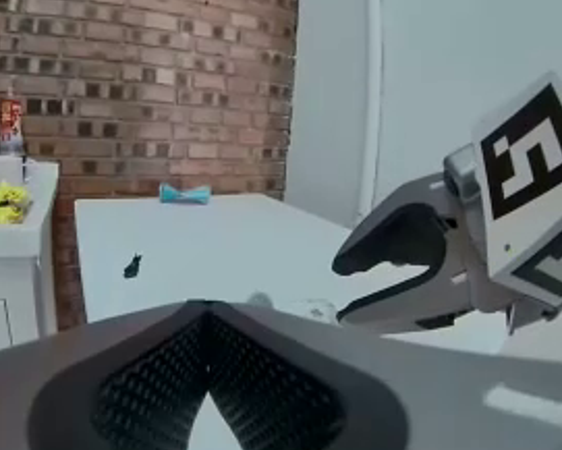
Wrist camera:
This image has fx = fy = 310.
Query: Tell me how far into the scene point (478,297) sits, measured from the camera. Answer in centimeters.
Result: 16.9 cm
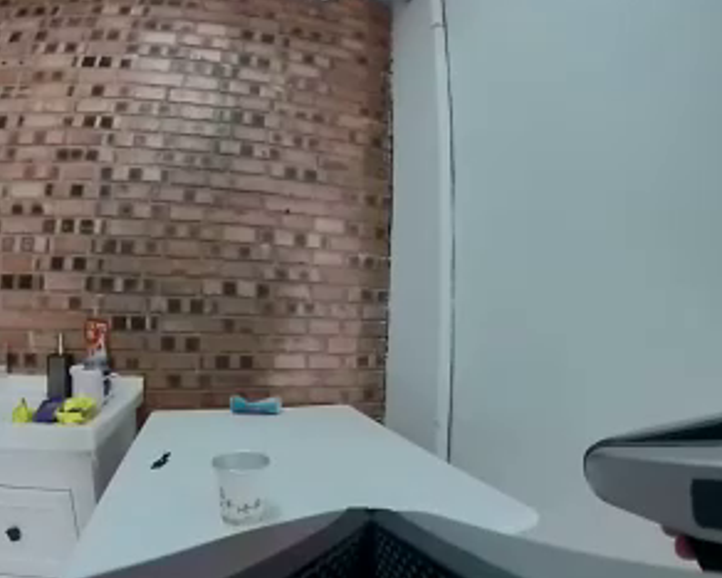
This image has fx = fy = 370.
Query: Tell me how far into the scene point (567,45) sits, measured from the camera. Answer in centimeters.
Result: 66.1 cm
